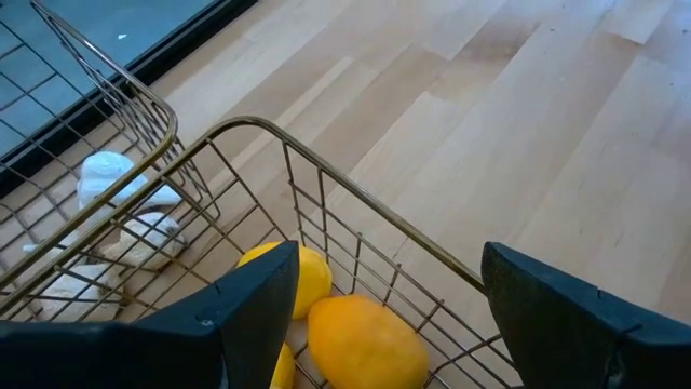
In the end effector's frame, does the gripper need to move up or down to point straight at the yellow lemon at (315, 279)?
Down.

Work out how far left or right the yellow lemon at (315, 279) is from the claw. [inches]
Left: 1.2 in.

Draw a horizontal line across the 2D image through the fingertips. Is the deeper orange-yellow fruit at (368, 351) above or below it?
Below.

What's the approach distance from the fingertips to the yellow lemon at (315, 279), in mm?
Roughly 96 mm.

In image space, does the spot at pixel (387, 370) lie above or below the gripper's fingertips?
Below.

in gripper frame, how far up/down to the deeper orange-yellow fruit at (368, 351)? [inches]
Down: 3.6 in.

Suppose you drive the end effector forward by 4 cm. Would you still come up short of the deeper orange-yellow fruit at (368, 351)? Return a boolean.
True

